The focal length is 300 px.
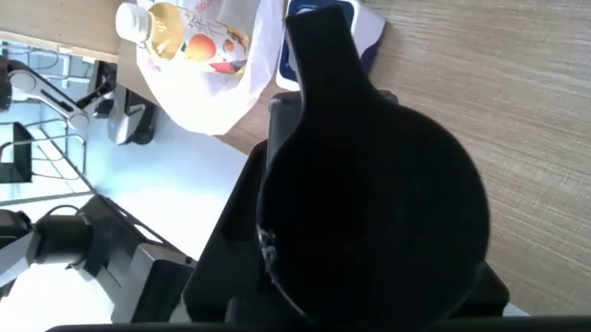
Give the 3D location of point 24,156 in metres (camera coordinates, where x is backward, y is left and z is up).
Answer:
(-2.465, 2.223, 0.078)

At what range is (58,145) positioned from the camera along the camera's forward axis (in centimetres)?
281.5

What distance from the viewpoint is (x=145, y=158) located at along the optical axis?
2.09 m

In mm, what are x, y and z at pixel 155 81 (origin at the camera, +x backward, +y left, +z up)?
(-449, 208, 126)

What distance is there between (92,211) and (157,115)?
1.55m

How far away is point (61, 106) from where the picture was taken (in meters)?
1.66

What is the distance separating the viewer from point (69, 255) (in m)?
0.48

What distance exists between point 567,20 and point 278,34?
0.28m

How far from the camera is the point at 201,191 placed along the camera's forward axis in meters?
1.72

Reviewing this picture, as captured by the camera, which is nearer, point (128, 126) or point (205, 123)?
point (205, 123)

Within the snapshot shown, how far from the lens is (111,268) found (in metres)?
0.49

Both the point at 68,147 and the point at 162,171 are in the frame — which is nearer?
the point at 162,171

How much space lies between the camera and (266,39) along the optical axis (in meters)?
0.37

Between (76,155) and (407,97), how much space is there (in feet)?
10.69

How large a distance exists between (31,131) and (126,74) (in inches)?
108.90

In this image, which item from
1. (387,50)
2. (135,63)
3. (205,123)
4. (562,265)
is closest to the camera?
(562,265)

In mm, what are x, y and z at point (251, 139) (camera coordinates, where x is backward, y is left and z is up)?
(-481, 68, 41)

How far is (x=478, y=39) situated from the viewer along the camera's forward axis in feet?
0.95

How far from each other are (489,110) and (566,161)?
7.4 cm

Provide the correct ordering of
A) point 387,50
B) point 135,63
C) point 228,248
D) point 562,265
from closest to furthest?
point 228,248
point 562,265
point 387,50
point 135,63

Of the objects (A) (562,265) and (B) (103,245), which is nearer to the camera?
(A) (562,265)

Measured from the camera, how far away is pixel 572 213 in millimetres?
253

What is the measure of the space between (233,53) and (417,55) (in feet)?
0.80
